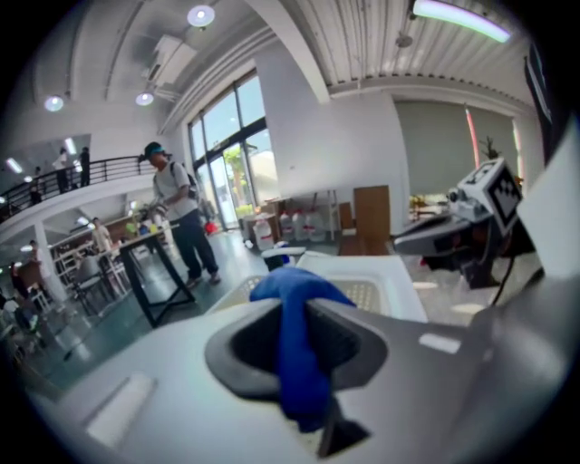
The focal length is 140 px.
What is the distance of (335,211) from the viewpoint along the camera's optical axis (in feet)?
7.414

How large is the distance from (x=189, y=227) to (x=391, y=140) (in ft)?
10.030

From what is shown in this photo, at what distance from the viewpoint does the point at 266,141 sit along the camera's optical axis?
2.822 metres

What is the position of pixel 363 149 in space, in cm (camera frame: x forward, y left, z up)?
(191.1, -120.2, 138.4)

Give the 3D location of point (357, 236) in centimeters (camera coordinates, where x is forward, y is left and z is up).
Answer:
(217.8, -111.7, -6.7)

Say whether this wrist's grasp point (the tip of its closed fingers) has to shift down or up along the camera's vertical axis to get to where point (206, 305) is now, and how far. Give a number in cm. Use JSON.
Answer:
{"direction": "down", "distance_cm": 62.1}

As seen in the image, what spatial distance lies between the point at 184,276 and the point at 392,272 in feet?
7.461

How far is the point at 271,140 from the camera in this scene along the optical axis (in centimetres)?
245.3

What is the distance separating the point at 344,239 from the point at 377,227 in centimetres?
66.1

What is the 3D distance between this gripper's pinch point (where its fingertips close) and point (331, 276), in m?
0.368

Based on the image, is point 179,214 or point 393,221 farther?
point 393,221

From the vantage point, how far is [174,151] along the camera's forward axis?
3855mm

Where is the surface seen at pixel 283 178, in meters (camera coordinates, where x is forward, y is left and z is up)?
(2.634, 0.166, 1.110)

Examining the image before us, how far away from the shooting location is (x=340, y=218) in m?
2.414

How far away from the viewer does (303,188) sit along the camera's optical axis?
2553mm

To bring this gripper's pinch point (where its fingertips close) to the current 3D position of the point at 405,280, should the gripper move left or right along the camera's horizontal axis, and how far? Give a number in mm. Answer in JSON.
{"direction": "right", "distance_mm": 340}

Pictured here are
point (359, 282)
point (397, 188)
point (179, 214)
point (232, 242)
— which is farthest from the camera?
point (232, 242)

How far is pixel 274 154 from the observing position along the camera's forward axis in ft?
8.325

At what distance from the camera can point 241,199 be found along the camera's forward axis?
3595mm

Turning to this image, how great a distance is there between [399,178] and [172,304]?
3477 mm

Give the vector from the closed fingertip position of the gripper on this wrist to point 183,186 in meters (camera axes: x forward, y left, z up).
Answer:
(0.967, 1.046, 0.505)

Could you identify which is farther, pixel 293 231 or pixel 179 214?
pixel 293 231

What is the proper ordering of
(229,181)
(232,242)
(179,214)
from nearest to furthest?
(179,214) → (232,242) → (229,181)

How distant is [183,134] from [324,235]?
5852 millimetres

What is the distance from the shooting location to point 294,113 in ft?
6.881

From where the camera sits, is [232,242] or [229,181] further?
[229,181]

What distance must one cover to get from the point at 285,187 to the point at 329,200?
3.731 feet
